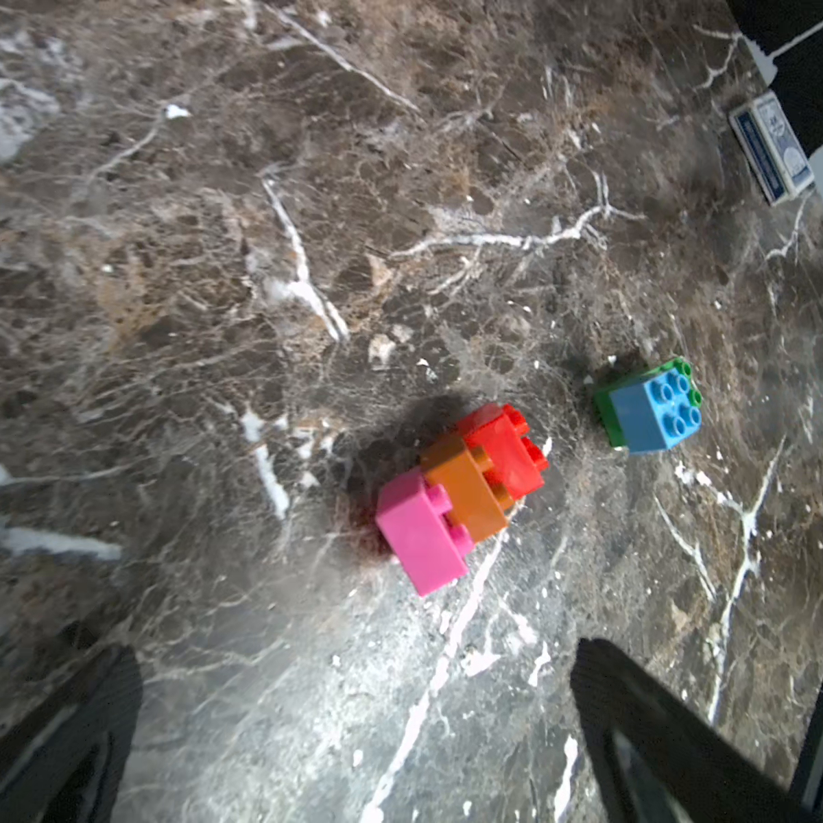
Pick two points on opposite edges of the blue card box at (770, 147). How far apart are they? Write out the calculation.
Real span ≈ 9.2 cm
Edge pixels: (748, 101), (793, 196)
Apparent span = √((793 - 748)² + (196 - 101)²) = 105 px
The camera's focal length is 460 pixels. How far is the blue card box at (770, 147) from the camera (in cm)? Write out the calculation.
Depth = focal length × real span / apparent span = 460 × 9.2 / 105 = 40.3 cm
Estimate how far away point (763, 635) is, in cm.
29.4
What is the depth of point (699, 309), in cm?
34.0
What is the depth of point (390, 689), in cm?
17.5
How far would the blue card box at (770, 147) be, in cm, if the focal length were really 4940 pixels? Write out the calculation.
Depth = focal length × real span / apparent span = 4940 × 9.2 / 105 = 432.8 cm
